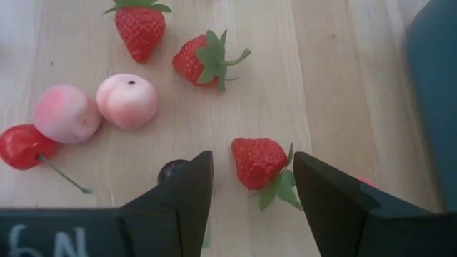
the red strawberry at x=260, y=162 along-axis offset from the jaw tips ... 0.019 m
